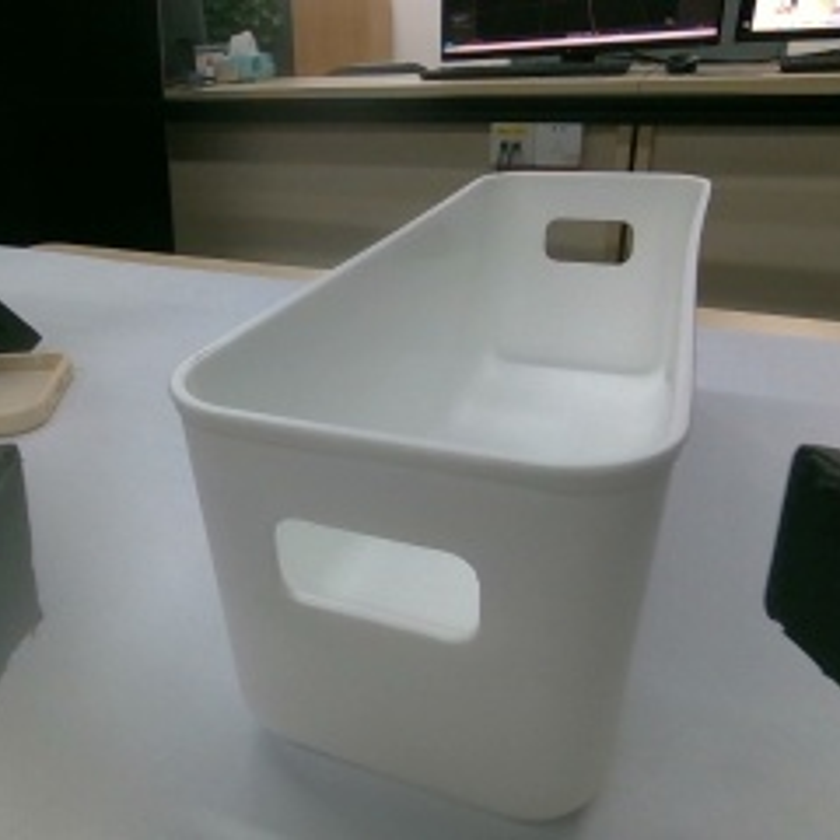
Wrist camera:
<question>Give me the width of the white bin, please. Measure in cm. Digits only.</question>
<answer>8.6</answer>
